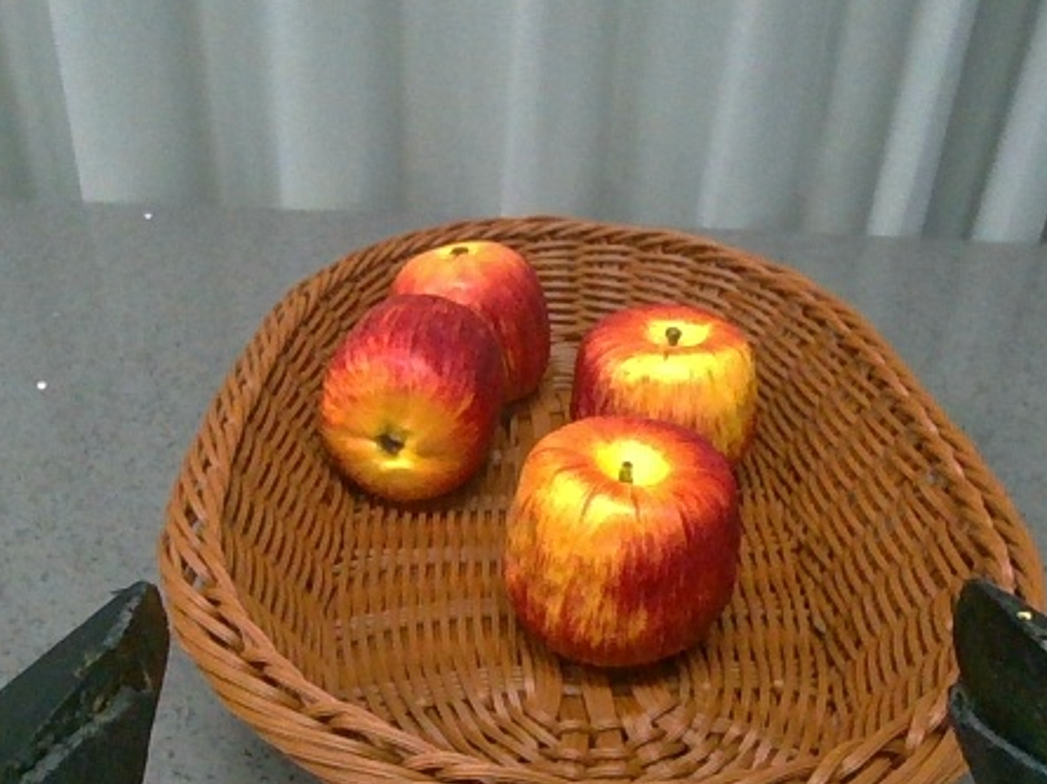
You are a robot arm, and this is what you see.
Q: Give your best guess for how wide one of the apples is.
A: Maybe 6.4 centimetres.
